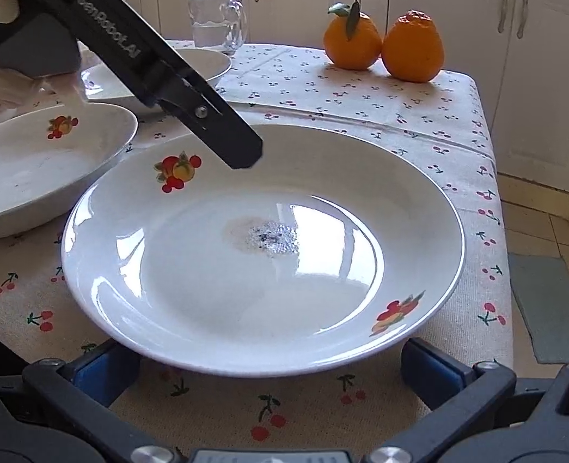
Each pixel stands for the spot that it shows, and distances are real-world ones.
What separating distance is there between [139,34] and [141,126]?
0.23 metres

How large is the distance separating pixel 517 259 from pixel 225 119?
111.8 cm

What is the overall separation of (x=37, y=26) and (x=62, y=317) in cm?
12.6

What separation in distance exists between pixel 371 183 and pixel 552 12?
3.761 feet

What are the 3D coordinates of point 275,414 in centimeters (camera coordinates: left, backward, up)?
(0.3, -13.2, -6.4)

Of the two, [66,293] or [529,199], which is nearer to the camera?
[66,293]

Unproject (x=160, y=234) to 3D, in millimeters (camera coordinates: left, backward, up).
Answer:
(65, -206, -1)

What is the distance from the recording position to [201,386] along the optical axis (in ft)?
0.46

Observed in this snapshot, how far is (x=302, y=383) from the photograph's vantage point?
0.14m

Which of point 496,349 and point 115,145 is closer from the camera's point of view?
point 496,349

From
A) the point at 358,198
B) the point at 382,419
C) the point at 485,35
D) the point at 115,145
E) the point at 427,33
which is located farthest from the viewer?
the point at 485,35

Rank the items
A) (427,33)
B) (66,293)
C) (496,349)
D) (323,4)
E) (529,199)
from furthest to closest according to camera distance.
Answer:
(529,199) → (323,4) → (427,33) → (66,293) → (496,349)

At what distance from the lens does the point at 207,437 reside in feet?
0.40

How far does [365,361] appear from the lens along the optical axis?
0.495 feet

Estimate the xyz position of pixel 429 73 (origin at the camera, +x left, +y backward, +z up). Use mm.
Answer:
(-182, -459, 198)

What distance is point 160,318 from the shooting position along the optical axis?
157 mm

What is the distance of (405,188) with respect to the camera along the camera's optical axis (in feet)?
0.68

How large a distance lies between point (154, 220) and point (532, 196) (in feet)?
4.48

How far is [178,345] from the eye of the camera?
0.14 meters

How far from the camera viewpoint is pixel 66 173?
0.26m

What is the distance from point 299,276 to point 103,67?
15.28 inches

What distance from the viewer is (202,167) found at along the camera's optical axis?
0.24 m

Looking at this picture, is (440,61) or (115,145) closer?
(115,145)
